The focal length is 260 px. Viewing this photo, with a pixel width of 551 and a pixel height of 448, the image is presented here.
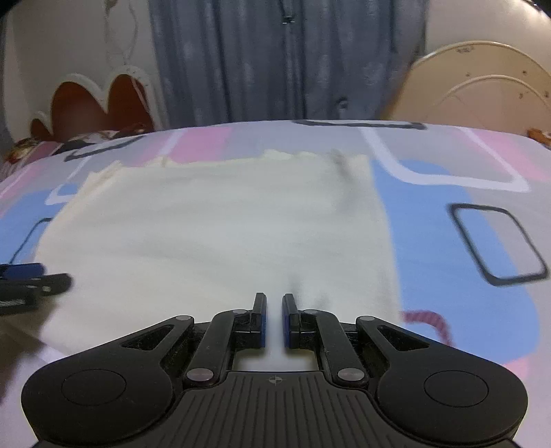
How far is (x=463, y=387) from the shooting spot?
4.2 cm

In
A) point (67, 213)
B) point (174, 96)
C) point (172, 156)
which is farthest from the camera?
point (174, 96)

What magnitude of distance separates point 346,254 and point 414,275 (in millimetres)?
56

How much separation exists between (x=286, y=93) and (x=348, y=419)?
1295 mm

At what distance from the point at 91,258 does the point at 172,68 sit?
124.3 centimetres

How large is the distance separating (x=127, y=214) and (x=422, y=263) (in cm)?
29.6

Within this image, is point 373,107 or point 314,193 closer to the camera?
point 314,193

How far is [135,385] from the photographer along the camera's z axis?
0.047 meters

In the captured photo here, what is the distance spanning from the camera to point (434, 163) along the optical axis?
283 mm

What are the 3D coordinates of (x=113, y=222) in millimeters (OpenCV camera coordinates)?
(-182, -20, 248)

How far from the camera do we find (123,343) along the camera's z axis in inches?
2.63

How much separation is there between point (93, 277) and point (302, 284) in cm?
18.8

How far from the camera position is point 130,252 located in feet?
0.695

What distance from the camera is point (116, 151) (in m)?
0.427

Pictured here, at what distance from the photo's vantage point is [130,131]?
3.922ft

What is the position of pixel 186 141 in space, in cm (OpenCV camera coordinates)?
(-15.3, -16.8, 39.9)

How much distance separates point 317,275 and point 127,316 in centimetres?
14.3

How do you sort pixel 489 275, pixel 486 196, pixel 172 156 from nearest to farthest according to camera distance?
pixel 489 275, pixel 486 196, pixel 172 156

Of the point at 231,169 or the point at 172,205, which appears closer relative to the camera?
the point at 172,205

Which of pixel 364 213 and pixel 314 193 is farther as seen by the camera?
pixel 314 193

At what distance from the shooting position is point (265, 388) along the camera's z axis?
0.053m

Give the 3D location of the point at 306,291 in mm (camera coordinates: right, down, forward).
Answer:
(19, 32, 156)

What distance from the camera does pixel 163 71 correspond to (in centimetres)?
103.2
